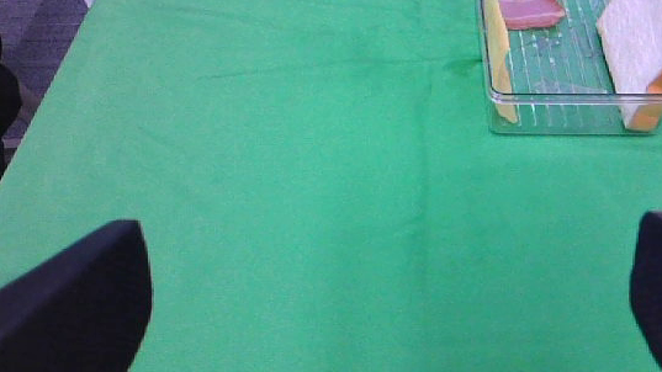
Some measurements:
The bacon at [530, 8], left or right of the fingertips, and how much? A rough figure will do. -> Right by 13 centimetres.
How far is the bacon at [530, 8] in front of your fingers, counting only the direction they point? A rough figure will do. -> 41 centimetres.
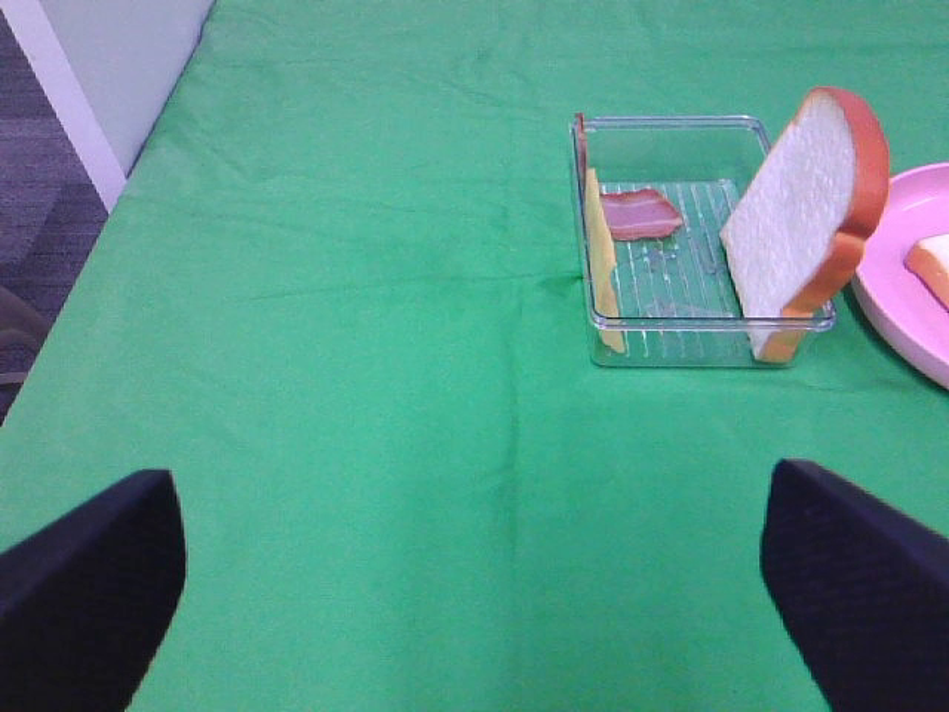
The crust at [871, 152], left or right of the fingertips, and how much? A rough figure will do. -> Right by 20 centimetres.
How far is the plate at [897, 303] in front of your fingers, counting only the direction they point? A rough figure will do. -> 33 centimetres.
